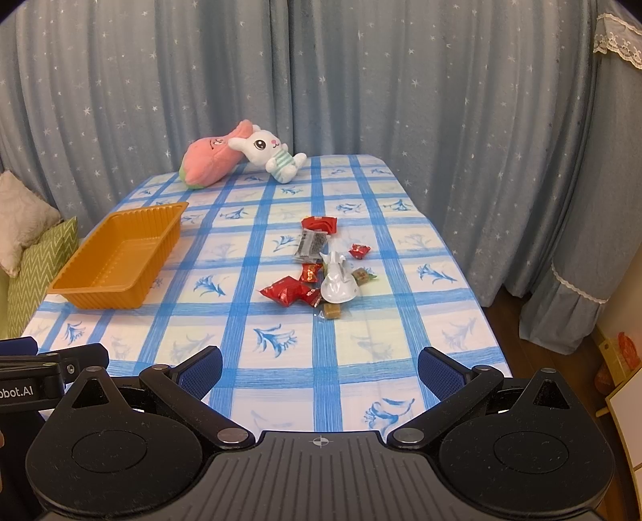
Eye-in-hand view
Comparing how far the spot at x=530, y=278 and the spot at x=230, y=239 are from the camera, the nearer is the spot at x=230, y=239.
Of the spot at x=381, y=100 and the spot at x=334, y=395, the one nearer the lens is the spot at x=334, y=395.
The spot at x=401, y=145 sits 94.2 cm from the camera.
